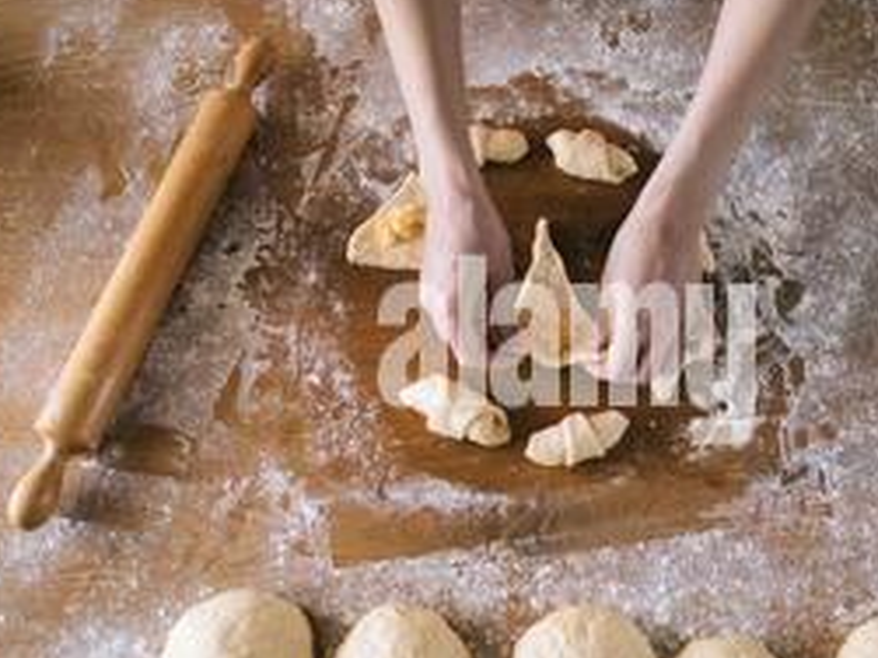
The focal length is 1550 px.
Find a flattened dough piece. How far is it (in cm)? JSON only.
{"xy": [554, 309], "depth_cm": 125.9}
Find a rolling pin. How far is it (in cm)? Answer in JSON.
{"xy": [141, 285], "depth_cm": 122.4}
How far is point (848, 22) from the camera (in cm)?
138.8
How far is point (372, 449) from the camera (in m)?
1.229
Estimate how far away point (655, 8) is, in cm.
139.6
